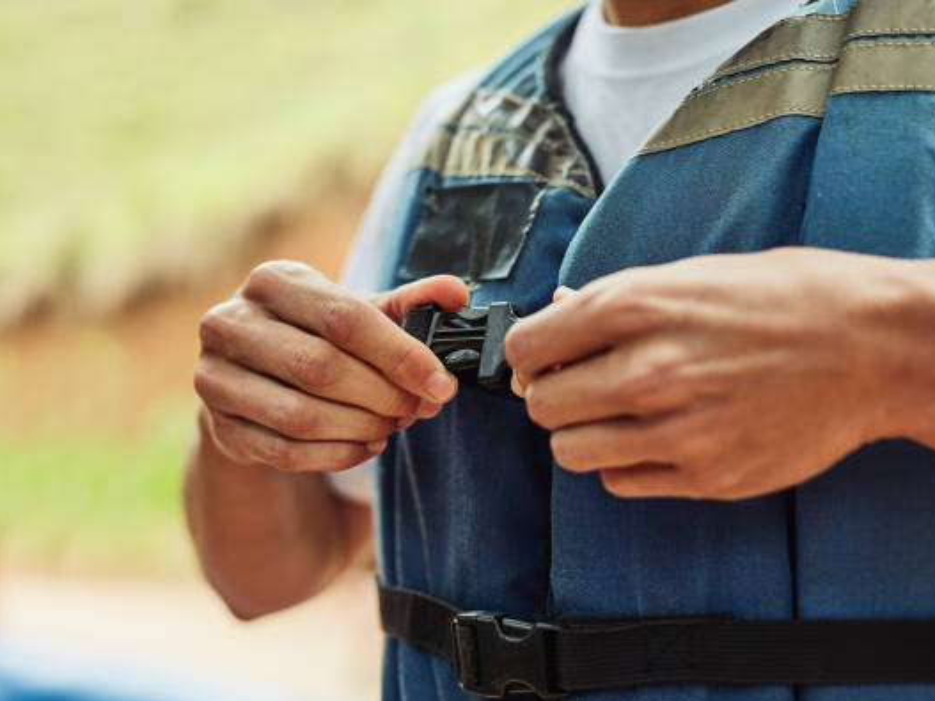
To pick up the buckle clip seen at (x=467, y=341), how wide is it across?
About 3.8 centimetres.
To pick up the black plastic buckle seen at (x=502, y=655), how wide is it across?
About 3.7 centimetres.
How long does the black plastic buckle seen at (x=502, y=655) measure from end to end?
About 6.0 centimetres.
